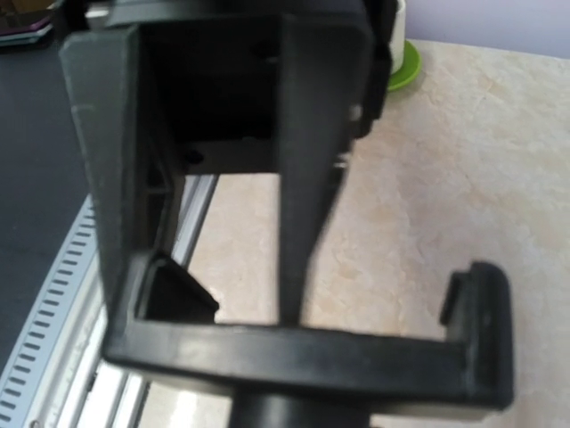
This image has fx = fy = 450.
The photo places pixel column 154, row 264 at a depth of 0.08 meters.
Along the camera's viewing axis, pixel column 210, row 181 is 0.46 meters out.
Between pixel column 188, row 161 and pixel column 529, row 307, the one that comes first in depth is pixel column 188, row 161.
